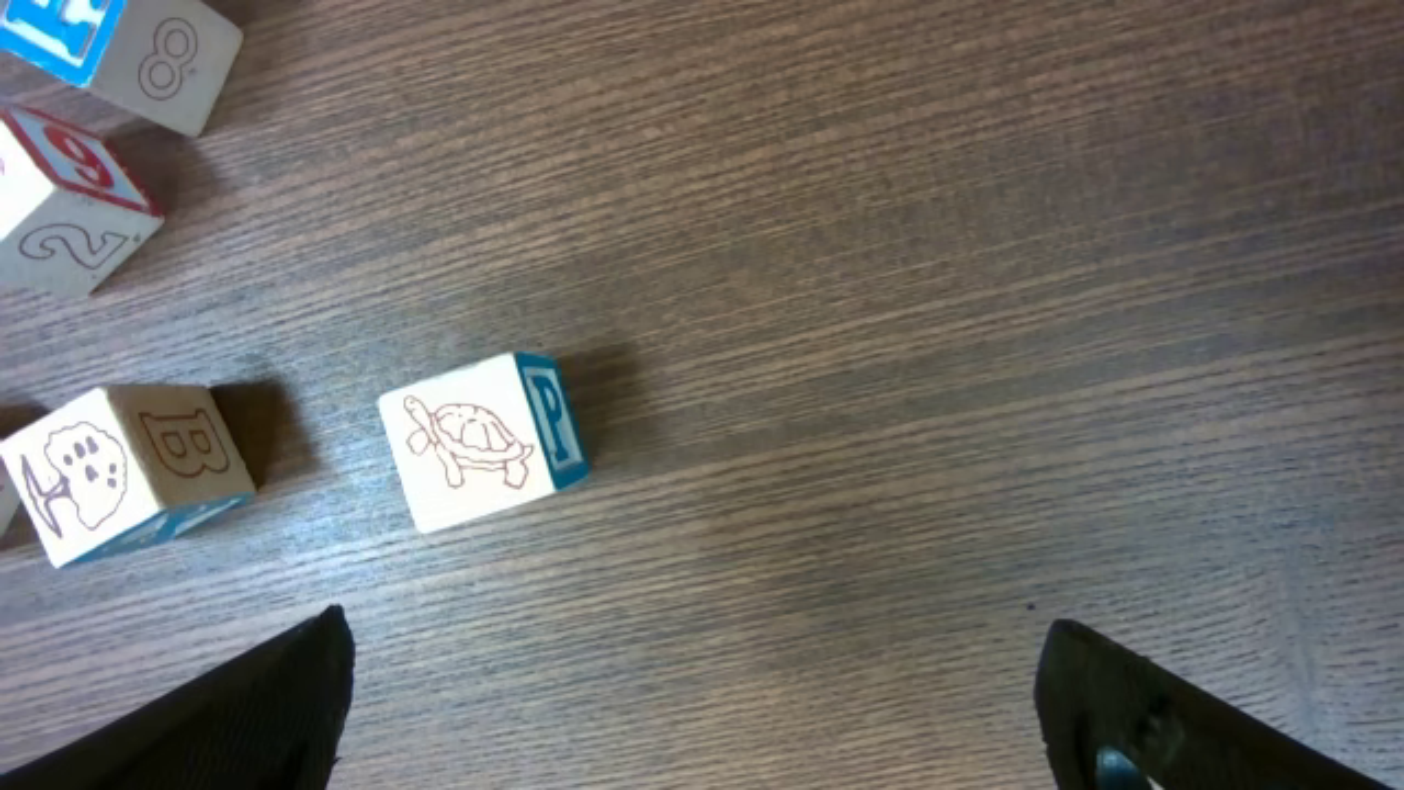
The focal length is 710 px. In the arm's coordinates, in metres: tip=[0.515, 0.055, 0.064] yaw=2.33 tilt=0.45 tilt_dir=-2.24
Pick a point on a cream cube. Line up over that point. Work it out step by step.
Cream cube: at (143, 51)
Going straight down, the gripper lands at: (717, 547)
Offset right in the picture ≈ -0.128 m
Offset up in the picture ≈ 0.112 m
Picture right, in the arm's axes = (cos(yaw), sin(yaw)) = (cos(2.33), sin(2.33)) = (-0.688, 0.725)
Picture up, in the arm's axes = (-sin(yaw), cos(yaw)) = (-0.725, -0.688)
Move = offset right * picture right + offset up * picture up = -0.128 * (-0.688, 0.725) + 0.112 * (-0.725, -0.688) = (0.007, -0.170) m
Target = tip + move = (0.515, 0.055) + (0.007, -0.170) = (0.522, -0.115) m
Distance to move = sqrt(0.007^2 + (-0.170)^2) = 0.170 m
Lined up before moving (within 0.02 m)? 0.170 >= 0.02, so no
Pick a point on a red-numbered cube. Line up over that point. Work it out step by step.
Red-numbered cube: at (80, 216)
Going straight down, the gripper lands at: (717, 547)
Offset right in the picture ≈ -0.147 m
Offset up in the picture ≈ 0.076 m
Picture right, in the arm's axes = (cos(yaw), sin(yaw)) = (cos(2.33), sin(2.33)) = (-0.688, 0.725)
Picture up, in the arm's axes = (-sin(yaw), cos(yaw)) = (-0.725, -0.688)
Move = offset right * picture right + offset up * picture up = -0.147 * (-0.688, 0.725) + 0.076 * (-0.725, -0.688) = (0.046, -0.159) m
Target = tip + move = (0.515, 0.055) + (0.046, -0.159) = (0.561, -0.104) m
Distance to move = sqrt(0.046^2 + (-0.159)^2) = 0.166 m
Lined up before moving (within 0.02 m)? 0.166 >= 0.02, so no
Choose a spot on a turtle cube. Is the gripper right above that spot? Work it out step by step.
Turtle cube: at (479, 424)
Going straight down, the gripper lands at: (717, 547)
Offset right in the picture ≈ -0.046 m
Offset up in the picture ≈ 0.030 m
Picture right, in the arm's axes = (cos(yaw), sin(yaw)) = (cos(2.33), sin(2.33)) = (-0.688, 0.725)
Picture up, in the arm's axes = (-sin(yaw), cos(yaw)) = (-0.725, -0.688)
Move = offset right * picture right + offset up * picture up = -0.046 * (-0.688, 0.725) + 0.030 * (-0.725, -0.688) = (0.010, -0.054) m
Target = tip + move = (0.515, 0.055) + (0.010, -0.054) = (0.525, 0.001) m
Distance to move = sqrt(0.010^2 + (-0.054)^2) = 0.055 m
Lined up (within 0.02 m)? 0.055 >= 0.02, so no
